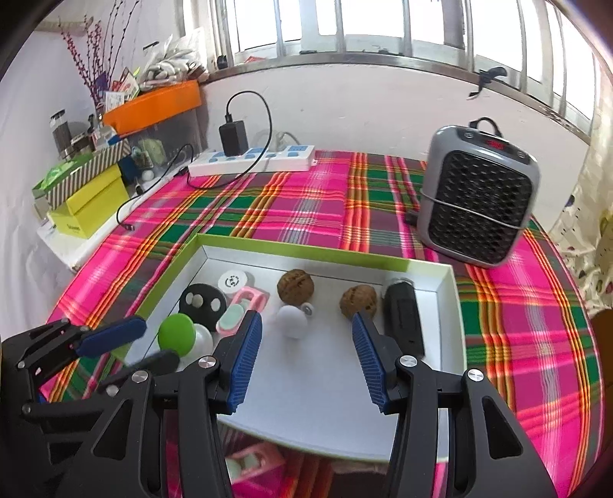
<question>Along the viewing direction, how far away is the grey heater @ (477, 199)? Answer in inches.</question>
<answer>About 6.3 in</answer>
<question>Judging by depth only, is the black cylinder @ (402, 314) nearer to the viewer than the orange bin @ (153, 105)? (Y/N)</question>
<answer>Y</answer>
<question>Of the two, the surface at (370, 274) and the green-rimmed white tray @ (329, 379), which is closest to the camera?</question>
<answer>The green-rimmed white tray @ (329, 379)</answer>
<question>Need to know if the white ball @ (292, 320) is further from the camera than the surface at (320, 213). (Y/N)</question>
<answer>N</answer>
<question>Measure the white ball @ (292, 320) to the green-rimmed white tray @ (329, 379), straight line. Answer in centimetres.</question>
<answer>About 4.9 cm</answer>
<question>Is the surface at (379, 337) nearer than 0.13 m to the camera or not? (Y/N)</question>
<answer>Y</answer>
